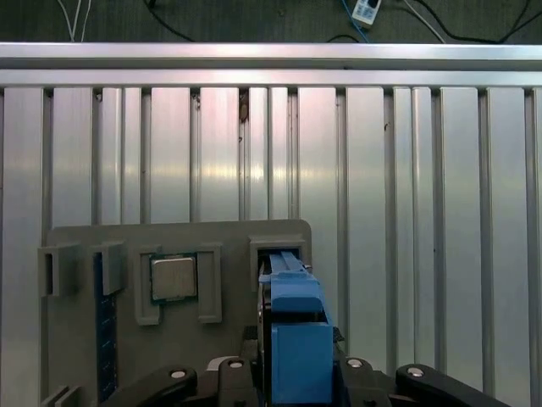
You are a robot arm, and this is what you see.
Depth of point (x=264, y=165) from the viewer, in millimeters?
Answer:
276 mm
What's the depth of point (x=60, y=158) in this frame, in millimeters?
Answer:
272 mm
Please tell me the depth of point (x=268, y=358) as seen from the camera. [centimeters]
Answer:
11.6 cm
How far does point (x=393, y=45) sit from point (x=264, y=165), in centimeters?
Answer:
14.8 cm
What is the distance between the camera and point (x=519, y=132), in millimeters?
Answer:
280 mm
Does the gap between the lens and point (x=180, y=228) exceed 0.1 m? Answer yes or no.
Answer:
yes
